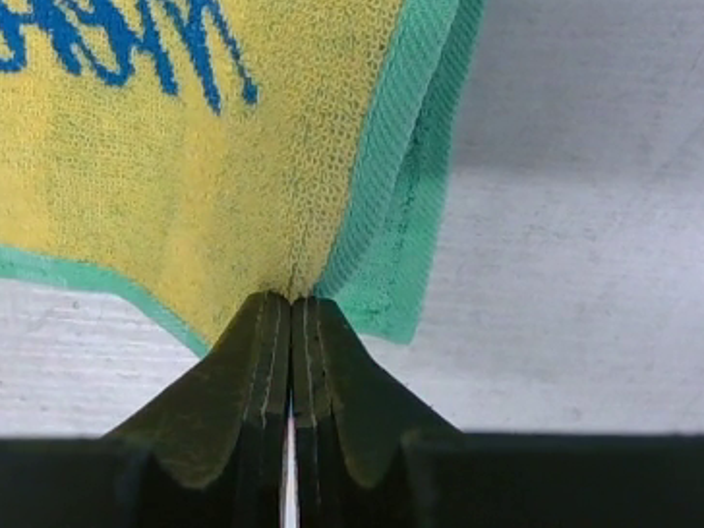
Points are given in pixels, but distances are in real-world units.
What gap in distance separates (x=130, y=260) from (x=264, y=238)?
0.135 feet

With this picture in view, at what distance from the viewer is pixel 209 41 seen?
0.527ft

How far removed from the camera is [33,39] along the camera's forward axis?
16.3cm

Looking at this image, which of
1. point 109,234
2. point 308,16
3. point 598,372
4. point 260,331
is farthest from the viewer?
point 598,372

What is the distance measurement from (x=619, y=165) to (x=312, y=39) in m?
0.080

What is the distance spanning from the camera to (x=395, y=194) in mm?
186

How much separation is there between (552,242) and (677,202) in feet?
0.101

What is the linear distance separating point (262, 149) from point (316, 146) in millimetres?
13

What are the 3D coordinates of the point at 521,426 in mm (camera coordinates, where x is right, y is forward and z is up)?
(50, 235, -48)

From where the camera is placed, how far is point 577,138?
0.591 feet

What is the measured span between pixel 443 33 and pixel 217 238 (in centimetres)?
7.2

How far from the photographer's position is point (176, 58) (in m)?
0.164

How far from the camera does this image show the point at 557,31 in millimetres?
166

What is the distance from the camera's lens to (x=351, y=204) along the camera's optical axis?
176mm

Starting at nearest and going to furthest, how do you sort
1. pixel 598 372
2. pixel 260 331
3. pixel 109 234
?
pixel 260 331 < pixel 109 234 < pixel 598 372

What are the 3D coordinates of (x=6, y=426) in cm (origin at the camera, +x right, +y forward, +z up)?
(-11.4, 24.8, -5.4)

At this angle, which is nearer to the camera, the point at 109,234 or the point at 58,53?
the point at 58,53

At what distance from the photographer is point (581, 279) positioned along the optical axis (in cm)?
20.3

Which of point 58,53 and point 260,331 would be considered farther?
point 58,53

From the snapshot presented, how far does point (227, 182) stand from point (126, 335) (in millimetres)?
71

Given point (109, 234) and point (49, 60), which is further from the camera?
point (109, 234)

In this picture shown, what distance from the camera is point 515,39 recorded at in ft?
0.548

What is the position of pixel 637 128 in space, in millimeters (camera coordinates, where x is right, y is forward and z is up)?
(65, 178, 31)
